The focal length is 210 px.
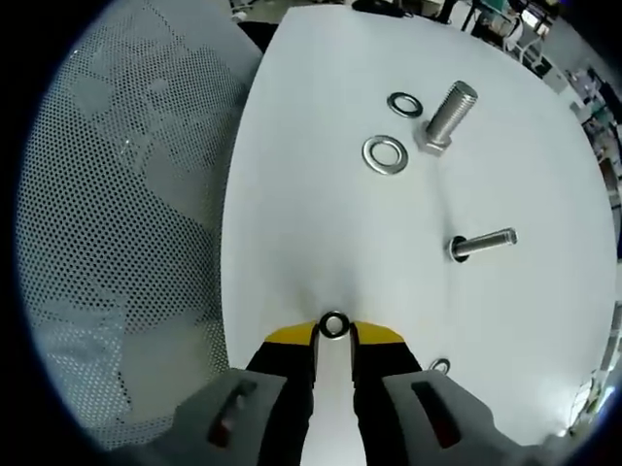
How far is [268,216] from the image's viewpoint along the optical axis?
0.462 ft

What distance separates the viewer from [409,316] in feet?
0.411

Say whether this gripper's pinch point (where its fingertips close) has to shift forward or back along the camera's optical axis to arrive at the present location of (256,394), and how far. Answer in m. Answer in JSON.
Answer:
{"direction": "back", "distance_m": 0.080}

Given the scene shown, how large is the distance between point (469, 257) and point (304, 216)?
131mm

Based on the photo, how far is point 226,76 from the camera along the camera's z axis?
165 millimetres

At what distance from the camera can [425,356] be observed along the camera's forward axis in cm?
11.9

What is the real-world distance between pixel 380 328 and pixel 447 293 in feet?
0.233

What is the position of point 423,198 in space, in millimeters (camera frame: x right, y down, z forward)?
(74, -26, 141)

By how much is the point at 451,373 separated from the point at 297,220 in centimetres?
17.3

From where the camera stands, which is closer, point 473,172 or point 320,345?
point 320,345

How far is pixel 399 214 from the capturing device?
139mm

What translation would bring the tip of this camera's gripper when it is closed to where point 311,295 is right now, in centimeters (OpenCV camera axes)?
(-2.0, -1.5, 0.2)

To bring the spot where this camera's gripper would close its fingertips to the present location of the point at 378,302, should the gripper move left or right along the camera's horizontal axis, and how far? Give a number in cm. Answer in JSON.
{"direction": "right", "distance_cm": 2.4}

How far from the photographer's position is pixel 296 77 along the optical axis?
0.170 m

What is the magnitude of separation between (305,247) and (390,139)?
10.9cm

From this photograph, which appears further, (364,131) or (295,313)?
(364,131)

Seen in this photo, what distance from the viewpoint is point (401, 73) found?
0.561 feet

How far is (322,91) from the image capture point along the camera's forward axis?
16.4cm

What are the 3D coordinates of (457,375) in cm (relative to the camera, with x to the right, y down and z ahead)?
(10.9, 11.7, 11.3)

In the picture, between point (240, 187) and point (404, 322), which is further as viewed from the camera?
point (240, 187)

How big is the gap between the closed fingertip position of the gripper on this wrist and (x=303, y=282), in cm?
3.4

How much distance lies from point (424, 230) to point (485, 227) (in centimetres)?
6.4

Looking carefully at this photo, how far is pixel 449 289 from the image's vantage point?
0.127 m

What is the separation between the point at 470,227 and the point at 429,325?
84 millimetres

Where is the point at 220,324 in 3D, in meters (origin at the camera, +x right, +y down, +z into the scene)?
(-0.085, 0.074, 0.139)
